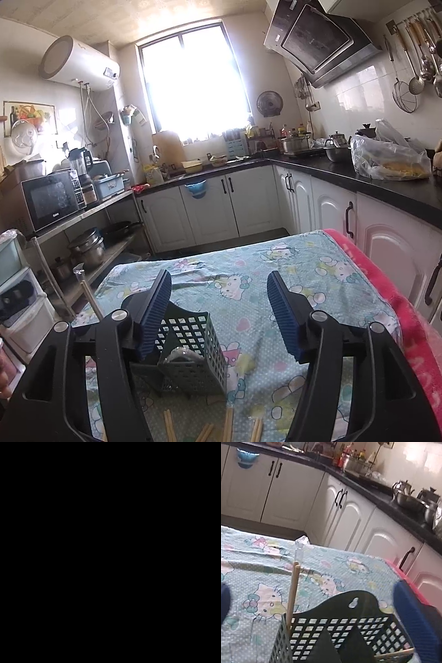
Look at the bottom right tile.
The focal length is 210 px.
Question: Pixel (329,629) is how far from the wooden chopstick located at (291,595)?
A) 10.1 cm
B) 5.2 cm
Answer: A

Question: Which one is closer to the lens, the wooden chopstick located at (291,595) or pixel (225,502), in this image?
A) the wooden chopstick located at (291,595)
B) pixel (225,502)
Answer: A

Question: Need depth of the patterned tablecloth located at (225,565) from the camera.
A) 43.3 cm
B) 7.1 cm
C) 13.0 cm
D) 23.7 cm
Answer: A

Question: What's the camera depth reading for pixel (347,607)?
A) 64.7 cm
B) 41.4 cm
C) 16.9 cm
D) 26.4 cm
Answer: D

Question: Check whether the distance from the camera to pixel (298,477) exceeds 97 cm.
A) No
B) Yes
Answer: B

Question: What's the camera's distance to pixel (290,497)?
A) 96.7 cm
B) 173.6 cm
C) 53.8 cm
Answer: B

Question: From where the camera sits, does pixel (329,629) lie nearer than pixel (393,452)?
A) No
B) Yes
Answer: B

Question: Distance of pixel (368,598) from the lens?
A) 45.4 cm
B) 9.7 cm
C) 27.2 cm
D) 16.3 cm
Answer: C

